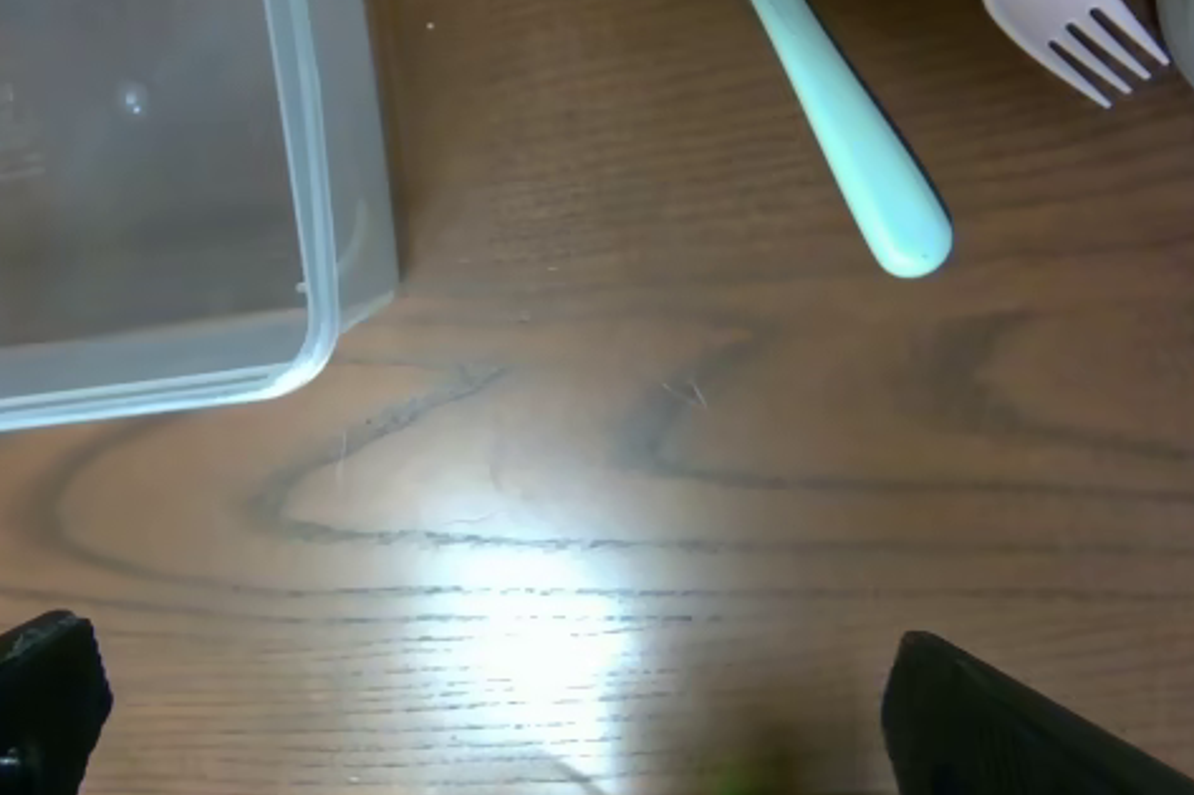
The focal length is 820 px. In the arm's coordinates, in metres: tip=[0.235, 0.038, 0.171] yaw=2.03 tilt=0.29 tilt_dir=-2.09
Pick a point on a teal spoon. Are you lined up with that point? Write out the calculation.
Teal spoon: pixel (897, 208)
Spot straight below the gripper: (575, 393)
Offset right in the image ≈ 0.092 m
Offset up in the image ≈ 0.060 m
Image right, in the arm's axes = (cos(yaw), sin(yaw)) = (cos(2.03), sin(2.03)) = (-0.443, 0.896)
Image up, in the arm's axes = (-sin(yaw), cos(yaw)) = (-0.896, -0.443)
Move = offset right * image right + offset up * image up = 0.092 * (-0.443, 0.896) + 0.060 * (-0.896, -0.443) = (-0.095, 0.056) m
New position = tip + move = (0.235, 0.038) + (-0.095, 0.056) = (0.140, 0.094) m
Length of the move = sqrt((-0.095)^2 + 0.056^2) = 0.110 m
Lined up (within 0.02 m)? 0.110 >= 0.02, so no
